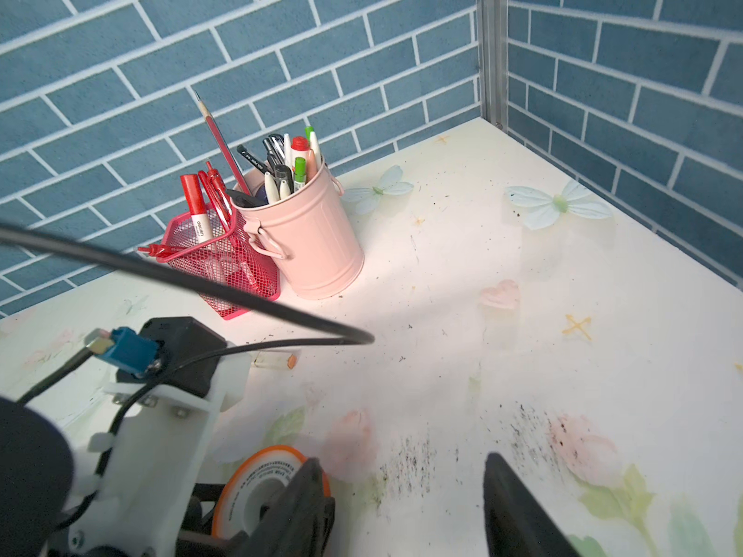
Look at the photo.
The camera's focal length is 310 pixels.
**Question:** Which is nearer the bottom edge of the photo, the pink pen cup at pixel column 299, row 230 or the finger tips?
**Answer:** The finger tips are closer to the bottom edge than the pink pen cup at pixel column 299, row 230.

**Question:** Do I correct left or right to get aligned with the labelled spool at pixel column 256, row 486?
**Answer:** Going by the photo, left.

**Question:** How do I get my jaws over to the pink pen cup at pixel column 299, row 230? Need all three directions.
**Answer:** The pink pen cup at pixel column 299, row 230 is 9.1 cm to the left, 0.3 cm up and 21.9 cm forward.

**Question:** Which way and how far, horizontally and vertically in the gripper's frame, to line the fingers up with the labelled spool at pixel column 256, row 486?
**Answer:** Aligning the claw with the labelled spool at pixel column 256, row 486 in gripper coordinates takes 9.0 cm to the left and 10.7 cm down.

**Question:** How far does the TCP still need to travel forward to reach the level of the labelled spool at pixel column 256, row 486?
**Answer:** 6.3 cm along the approach axis.

